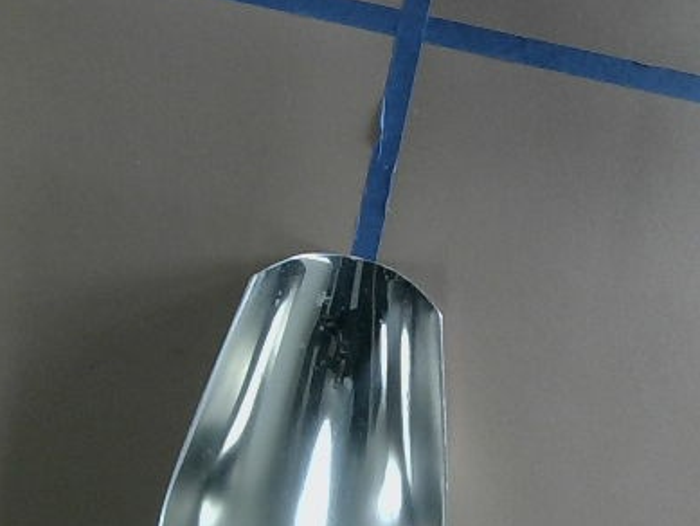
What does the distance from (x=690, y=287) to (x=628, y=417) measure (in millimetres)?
57

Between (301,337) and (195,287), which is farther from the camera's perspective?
(195,287)

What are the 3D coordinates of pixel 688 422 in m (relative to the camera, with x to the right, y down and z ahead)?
(0.135, 0.064, 0.321)

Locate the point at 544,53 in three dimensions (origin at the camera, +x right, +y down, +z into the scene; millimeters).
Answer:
(74, -80, 317)

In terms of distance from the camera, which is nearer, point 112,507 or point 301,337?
point 301,337

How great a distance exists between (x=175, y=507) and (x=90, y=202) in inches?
4.67

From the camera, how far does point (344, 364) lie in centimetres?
30.4

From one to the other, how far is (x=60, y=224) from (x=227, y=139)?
0.071 metres

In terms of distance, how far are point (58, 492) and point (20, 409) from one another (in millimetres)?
35

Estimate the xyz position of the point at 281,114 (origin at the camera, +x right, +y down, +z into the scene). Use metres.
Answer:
(-0.026, -0.056, 0.321)

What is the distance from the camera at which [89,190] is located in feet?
1.066

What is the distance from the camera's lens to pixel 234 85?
0.322 m

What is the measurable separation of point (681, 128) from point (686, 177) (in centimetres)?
1.9

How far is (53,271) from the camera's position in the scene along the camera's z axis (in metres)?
0.327

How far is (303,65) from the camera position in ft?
1.051

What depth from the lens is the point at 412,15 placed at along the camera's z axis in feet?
1.045

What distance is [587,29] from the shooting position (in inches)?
12.46

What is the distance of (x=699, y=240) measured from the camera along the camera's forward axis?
31.8 cm

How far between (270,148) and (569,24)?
4.86 inches

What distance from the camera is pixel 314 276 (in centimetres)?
31.1
